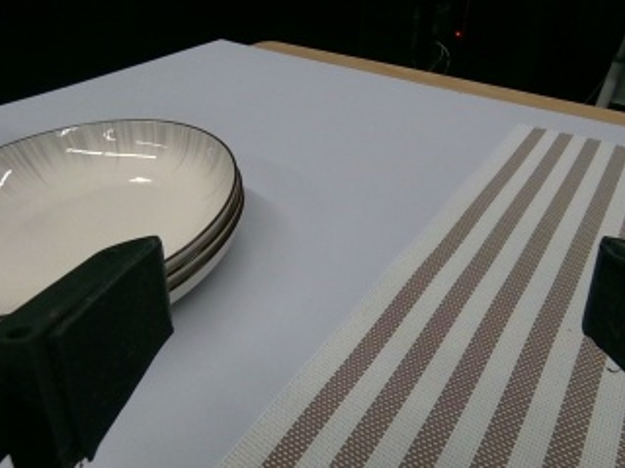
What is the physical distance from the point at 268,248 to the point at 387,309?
0.088 metres

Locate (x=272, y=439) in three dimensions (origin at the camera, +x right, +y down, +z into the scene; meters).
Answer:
(-0.016, 0.085, 0.176)

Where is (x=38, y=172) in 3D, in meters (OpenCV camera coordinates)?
(-0.188, -0.042, 0.302)

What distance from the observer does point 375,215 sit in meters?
0.293

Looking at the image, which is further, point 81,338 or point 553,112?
point 553,112

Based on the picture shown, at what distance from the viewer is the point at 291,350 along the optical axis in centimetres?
21.1

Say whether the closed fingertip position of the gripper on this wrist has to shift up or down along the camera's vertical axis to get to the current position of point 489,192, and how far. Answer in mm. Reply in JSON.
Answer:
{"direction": "up", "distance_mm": 37}

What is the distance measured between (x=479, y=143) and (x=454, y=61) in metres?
1.693

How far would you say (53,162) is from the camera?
30.6cm

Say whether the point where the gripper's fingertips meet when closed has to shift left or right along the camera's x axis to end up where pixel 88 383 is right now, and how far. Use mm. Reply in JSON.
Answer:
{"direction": "left", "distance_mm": 49}

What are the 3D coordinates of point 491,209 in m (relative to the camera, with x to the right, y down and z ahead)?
(0.124, -0.017, 0.288)

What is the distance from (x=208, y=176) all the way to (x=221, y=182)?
0.019 metres

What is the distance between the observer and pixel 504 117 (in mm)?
400

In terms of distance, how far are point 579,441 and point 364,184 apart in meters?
0.213

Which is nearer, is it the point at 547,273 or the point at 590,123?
the point at 547,273

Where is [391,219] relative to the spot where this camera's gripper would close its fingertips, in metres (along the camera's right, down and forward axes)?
(0.039, -0.017, 0.177)

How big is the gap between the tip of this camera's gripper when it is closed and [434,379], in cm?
10.8

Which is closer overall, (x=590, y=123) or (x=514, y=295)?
(x=514, y=295)

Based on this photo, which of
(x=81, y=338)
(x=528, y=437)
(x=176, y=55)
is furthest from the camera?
(x=176, y=55)

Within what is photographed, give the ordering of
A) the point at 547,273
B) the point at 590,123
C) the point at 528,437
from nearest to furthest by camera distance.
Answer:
the point at 528,437 < the point at 547,273 < the point at 590,123

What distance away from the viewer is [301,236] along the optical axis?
28.0 centimetres

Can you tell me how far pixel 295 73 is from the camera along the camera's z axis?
0.523 m

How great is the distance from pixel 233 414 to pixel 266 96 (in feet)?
1.199

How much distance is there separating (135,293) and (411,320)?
168mm

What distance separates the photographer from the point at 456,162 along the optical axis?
34.0cm

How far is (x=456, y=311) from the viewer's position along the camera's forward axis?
22.1cm

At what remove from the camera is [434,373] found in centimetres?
19.4
